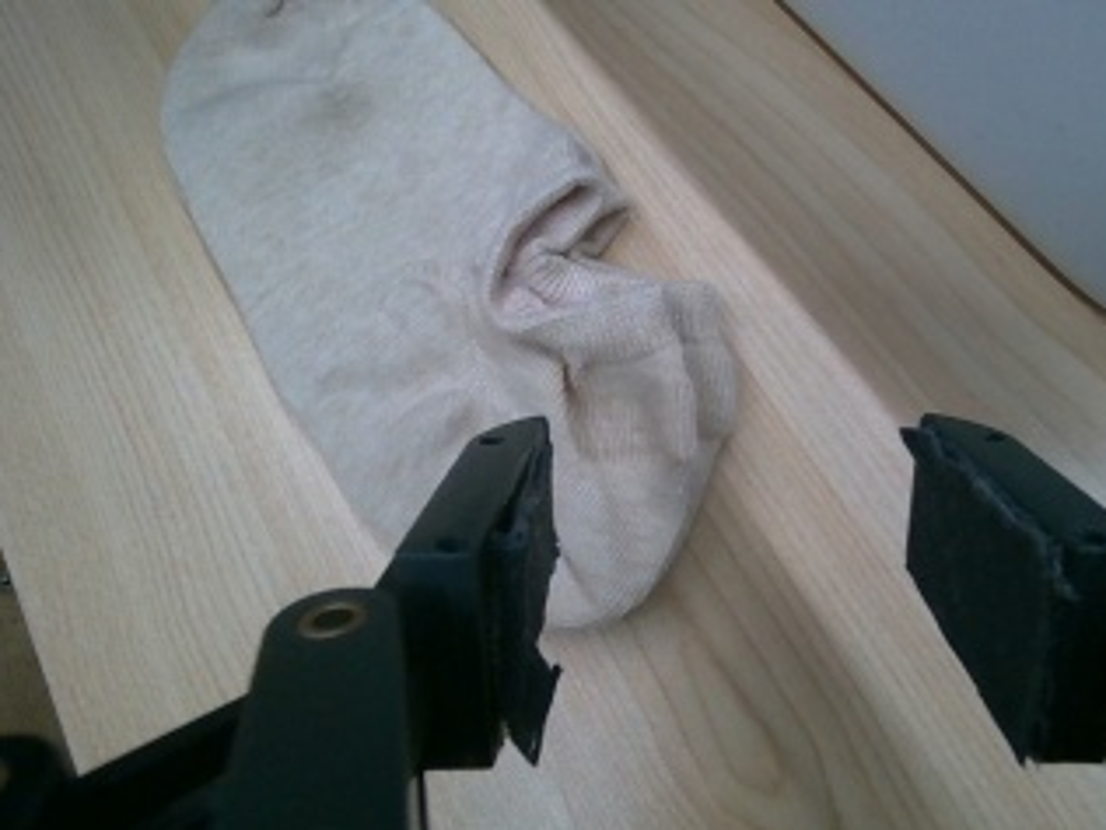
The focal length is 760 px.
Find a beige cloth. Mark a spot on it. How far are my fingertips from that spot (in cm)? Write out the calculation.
Where the fingertips would meet: at (727, 464), depth ~ 11.2 cm
Beige cloth: at (407, 211), depth ~ 18.2 cm
Ahead = object depth - fingertip depth = 18.2 - 11.2 = 7.0 cm
Right of the fingertips ~ -7.1 cm
Down from the fingertips ~ -5.6 cm
Total distance = sqrt(ahead**2 + right**2 + down**2) = sqrt(7.0**2 + (-7.1)**2 + (-5.6)**2) = 11.4 cm
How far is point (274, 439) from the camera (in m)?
0.168
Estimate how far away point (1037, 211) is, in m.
0.145
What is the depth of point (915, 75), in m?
0.152
